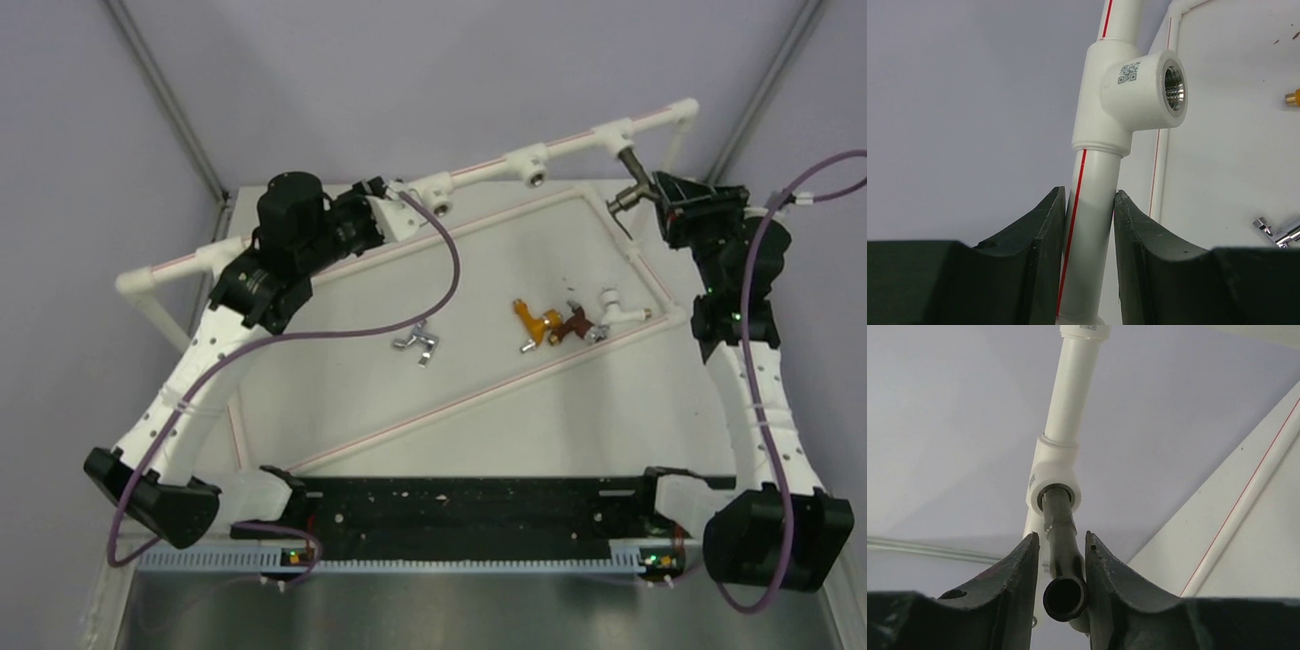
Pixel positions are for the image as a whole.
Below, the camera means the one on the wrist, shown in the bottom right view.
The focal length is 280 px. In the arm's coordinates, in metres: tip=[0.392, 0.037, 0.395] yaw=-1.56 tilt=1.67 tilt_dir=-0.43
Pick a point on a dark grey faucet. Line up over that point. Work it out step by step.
Dark grey faucet: pixel (1062, 564)
Spot straight below the gripper: (1062, 539)
Gap right in the picture ~ 0.000 m
Gap up in the picture ~ -0.021 m
Picture right, in the arm's axes = (cos(yaw), sin(yaw)) = (cos(-1.56), sin(-1.56)) = (0.011, -1.000)
Picture up, in the arm's axes = (-sin(yaw), cos(yaw)) = (1.000, 0.011)
Move = gap right * picture right + gap up * picture up = 0.000 * (0.011, -1.000) + (-0.021) * (1.000, 0.011) = (-0.021, 0.000) m
New position = tip + move = (0.392, 0.037) + (-0.021, 0.000) = (0.371, 0.037) m
Length of the move = sqrt((-0.021)**2 + 0.000**2) = 0.021 m
Lined up before moving (within 0.02 m)? 0.021 >= 0.02, so no
